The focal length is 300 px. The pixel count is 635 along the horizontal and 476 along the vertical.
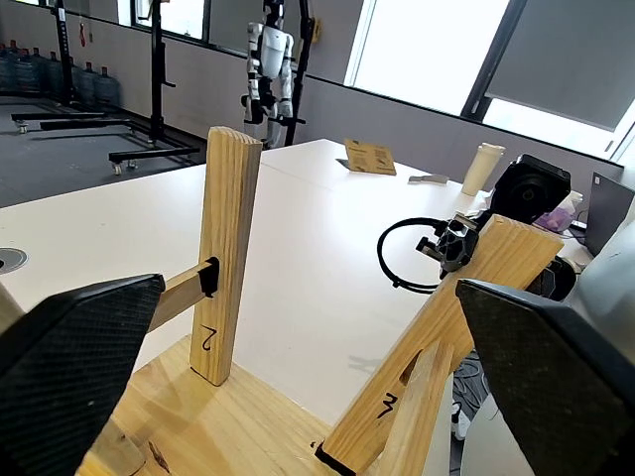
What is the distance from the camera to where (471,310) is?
89 millimetres

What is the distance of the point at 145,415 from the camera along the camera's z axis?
9.21 inches

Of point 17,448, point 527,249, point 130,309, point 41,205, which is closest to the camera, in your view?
point 17,448

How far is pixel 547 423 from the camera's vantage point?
6.4cm

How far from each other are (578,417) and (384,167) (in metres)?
1.154

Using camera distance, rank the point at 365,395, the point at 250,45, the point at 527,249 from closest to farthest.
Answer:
1. the point at 527,249
2. the point at 365,395
3. the point at 250,45

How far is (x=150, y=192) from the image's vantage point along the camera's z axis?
59.2 cm

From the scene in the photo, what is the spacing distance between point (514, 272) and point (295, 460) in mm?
207

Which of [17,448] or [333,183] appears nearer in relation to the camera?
[17,448]

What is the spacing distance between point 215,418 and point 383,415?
0.136m

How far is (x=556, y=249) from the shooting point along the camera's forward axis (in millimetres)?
154

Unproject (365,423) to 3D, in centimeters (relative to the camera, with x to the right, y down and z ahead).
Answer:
(3.5, 11.8, 21.6)

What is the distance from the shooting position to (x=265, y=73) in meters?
1.928

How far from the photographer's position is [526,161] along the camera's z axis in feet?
0.697

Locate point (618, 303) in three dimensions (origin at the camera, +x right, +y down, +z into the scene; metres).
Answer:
(0.187, 0.028, 0.185)

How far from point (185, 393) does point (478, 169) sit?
1.144 meters

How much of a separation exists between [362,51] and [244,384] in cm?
282.5

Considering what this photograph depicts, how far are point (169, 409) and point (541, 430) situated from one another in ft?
0.846

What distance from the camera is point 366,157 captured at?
110.6cm

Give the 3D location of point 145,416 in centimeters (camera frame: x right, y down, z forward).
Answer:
(-13.3, 12.1, 23.3)

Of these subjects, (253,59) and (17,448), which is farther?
(253,59)

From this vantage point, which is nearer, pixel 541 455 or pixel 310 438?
pixel 541 455

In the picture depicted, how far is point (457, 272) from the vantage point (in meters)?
0.177
